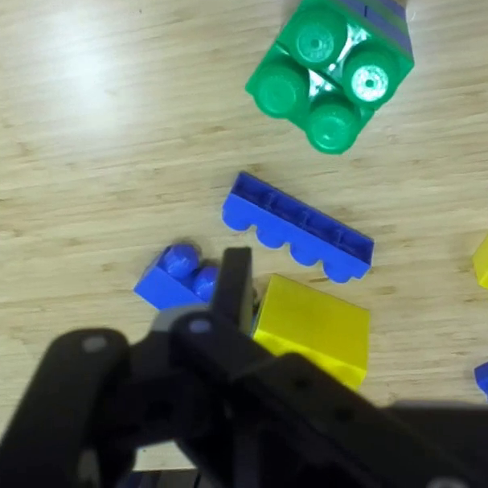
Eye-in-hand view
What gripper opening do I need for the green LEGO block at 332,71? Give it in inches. approximately 2.4 inches
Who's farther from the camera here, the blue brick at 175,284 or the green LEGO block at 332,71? the blue brick
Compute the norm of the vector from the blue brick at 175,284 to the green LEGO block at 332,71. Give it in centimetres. approximately 28.2 centimetres
